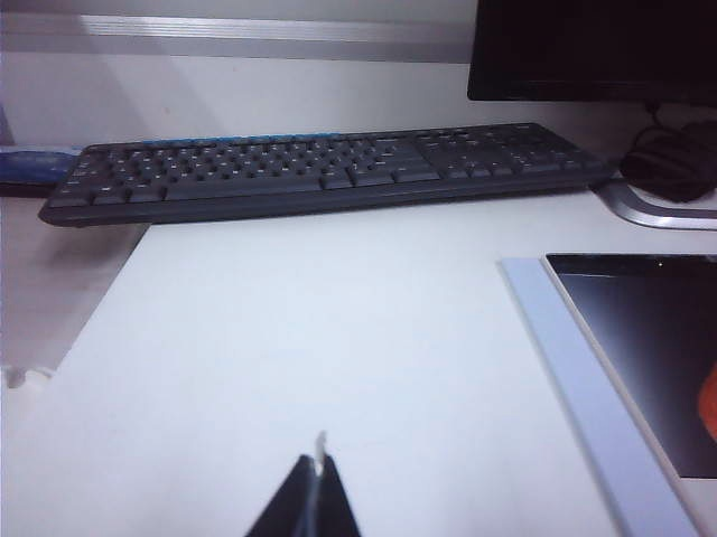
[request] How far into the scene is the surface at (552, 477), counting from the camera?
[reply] around 7.9 in
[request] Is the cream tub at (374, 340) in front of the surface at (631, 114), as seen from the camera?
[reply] not in frame
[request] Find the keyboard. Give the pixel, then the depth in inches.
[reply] (325, 167), 16.2 in
